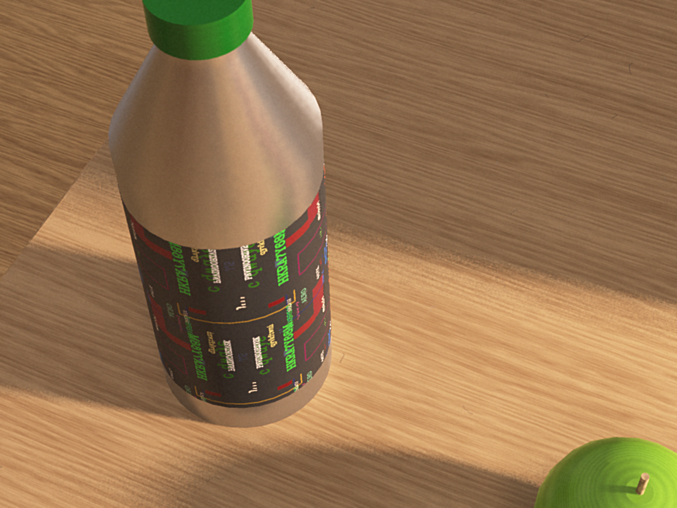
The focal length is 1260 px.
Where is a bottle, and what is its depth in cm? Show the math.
Location: (226, 214)
Edge pixels: (126, 217), (326, 208)
Span in the image = sqrt((326 - 126)^2 + (217 - 208)^2) = 200 px
True span: about 6.4 cm
Depth = focal length * true span / span in the image = 1260 * 6.4 / 200 = 40.3 cm
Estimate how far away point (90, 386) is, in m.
0.487
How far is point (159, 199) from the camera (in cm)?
37.3
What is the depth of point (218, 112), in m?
0.359
